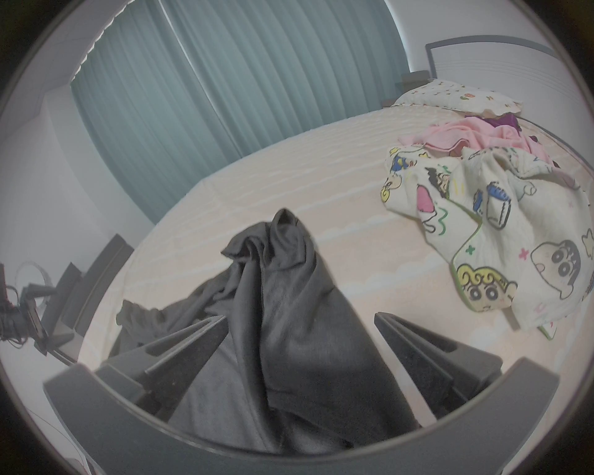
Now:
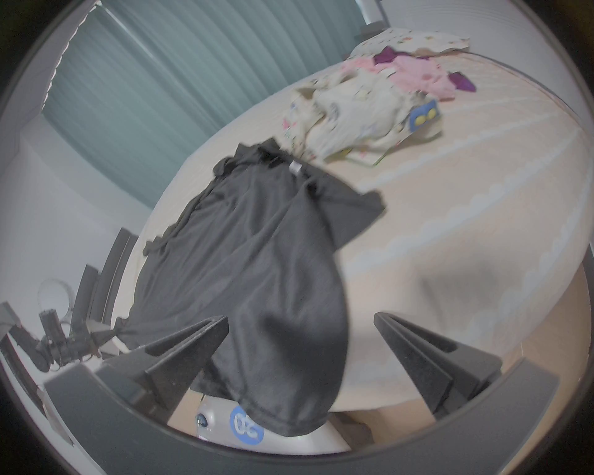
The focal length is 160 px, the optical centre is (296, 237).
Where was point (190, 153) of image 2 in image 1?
[205, 174]
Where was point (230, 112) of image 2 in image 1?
[257, 139]
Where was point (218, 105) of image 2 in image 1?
[245, 130]
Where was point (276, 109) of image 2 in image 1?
[331, 148]
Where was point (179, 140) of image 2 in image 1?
[197, 158]
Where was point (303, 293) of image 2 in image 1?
moved
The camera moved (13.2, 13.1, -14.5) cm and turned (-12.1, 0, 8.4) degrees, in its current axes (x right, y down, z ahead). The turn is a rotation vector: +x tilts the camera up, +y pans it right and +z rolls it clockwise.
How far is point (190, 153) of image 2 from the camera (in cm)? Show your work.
Same point in image 1: (205, 174)
Lens distortion: too large to triangulate
Depth: about 143.3 cm
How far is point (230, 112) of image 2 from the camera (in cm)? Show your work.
Same point in image 1: (257, 139)
Lens distortion: too large to triangulate
Depth: about 117.4 cm
